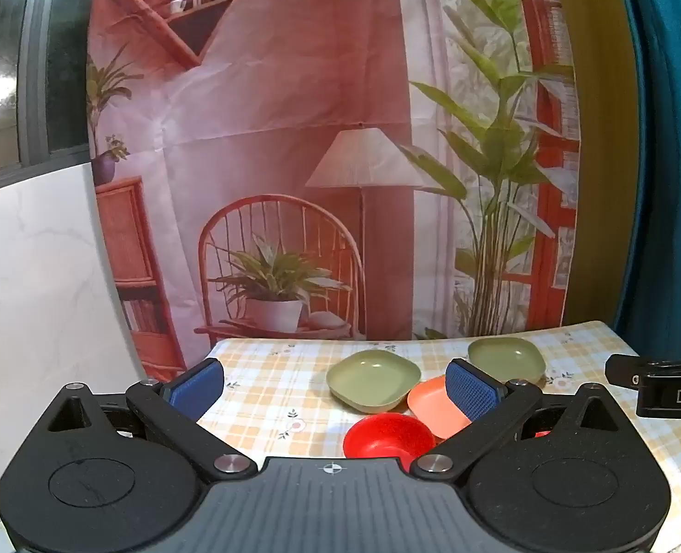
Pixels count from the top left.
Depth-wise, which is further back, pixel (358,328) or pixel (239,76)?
Pixel (358,328) is the farther one.
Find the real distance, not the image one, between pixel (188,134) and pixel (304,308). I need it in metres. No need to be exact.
Best guess: 0.48 m.
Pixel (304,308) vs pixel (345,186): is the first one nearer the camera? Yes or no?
No.
